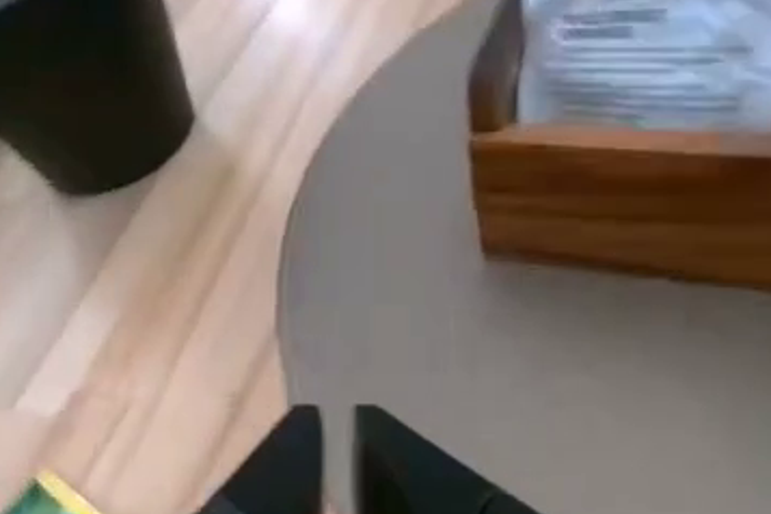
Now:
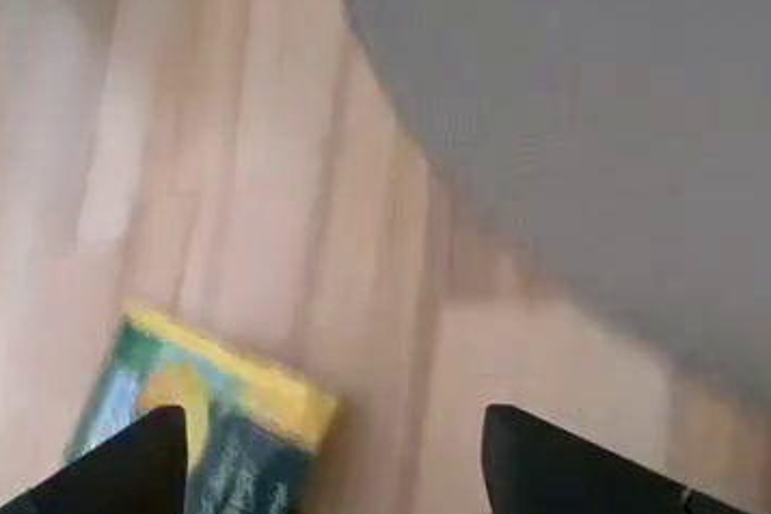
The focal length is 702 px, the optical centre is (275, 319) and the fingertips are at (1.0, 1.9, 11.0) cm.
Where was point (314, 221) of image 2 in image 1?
[207, 454]
